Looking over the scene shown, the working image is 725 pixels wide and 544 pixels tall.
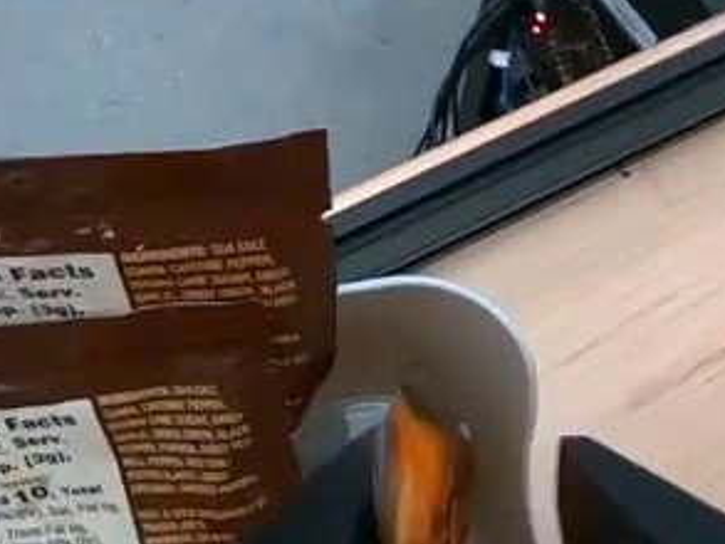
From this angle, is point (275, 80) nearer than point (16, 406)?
No

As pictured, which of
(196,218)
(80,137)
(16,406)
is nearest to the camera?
(196,218)

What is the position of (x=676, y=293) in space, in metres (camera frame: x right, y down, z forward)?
(0.092, 0.006, 0.233)

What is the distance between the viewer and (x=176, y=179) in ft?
0.370

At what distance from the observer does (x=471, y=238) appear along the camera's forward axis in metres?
0.234

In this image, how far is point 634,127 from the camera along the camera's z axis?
9.15 inches

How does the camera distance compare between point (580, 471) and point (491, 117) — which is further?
point (491, 117)

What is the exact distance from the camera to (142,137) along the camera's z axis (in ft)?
3.832

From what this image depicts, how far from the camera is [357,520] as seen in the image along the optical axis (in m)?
0.083

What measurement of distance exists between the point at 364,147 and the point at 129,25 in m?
0.397

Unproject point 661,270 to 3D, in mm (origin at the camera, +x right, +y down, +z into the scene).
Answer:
(89, 0, 235)

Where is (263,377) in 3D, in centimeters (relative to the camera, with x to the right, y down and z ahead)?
(-1.7, 1.8, 13.8)

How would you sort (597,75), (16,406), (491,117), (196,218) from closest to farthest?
(196,218) < (16,406) < (597,75) < (491,117)

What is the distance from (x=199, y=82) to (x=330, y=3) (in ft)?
0.761

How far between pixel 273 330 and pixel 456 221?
101mm

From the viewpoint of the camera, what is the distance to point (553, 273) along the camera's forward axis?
234 millimetres

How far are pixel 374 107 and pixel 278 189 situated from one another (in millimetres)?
1092

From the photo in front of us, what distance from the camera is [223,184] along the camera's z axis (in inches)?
4.52

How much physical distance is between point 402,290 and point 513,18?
736 millimetres

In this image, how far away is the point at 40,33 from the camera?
1220mm

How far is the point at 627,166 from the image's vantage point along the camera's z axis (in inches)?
9.64

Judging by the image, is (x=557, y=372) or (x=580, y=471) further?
(x=557, y=372)

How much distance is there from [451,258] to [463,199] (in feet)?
0.063
